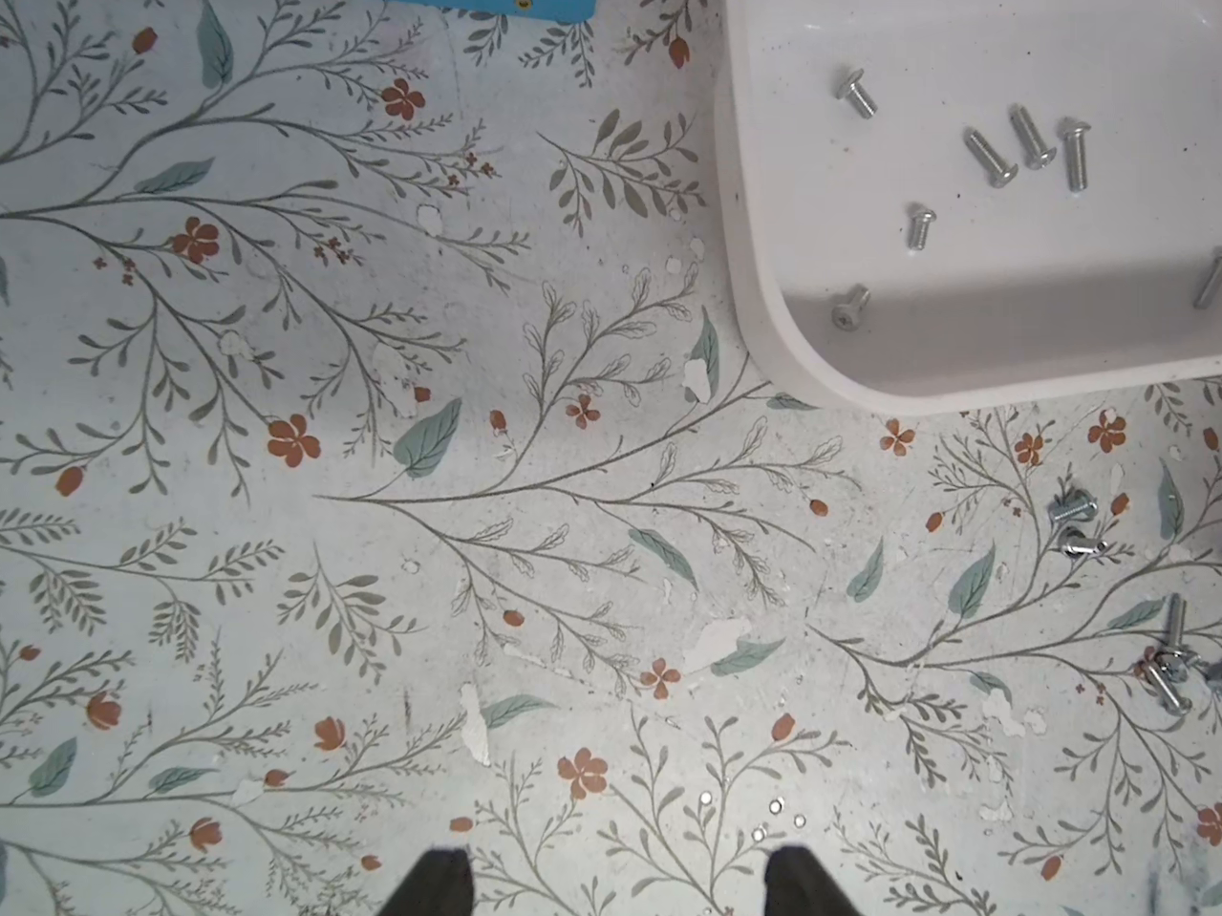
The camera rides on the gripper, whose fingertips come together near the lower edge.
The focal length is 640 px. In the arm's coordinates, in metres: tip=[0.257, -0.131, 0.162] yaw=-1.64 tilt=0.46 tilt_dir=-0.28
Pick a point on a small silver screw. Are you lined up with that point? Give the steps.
Small silver screw: pixel (1032, 138)
Where the gripper would land: (592, 648)
Offset right in the picture ≈ 0.174 m
Offset up in the picture ≈ 0.189 m
Picture right, in the arm's axes = (cos(yaw), sin(yaw)) = (cos(-1.64), sin(-1.64)) = (-0.069, -0.998)
Picture up, in the arm's axes = (-sin(yaw), cos(yaw)) = (0.998, -0.069)
Move = offset right × picture right + offset up × picture up = 0.174 × (-0.069, -0.998) + 0.189 × (0.998, -0.069) = (0.177, -0.187) m
New position = tip + move = (0.257, -0.131) + (0.177, -0.187) = (0.434, -0.318) m
Length of the move = √(0.177² + (-0.187)²) = 0.257 m
Lined up (within 0.02 m)? 0.257 ≥ 0.02, so no
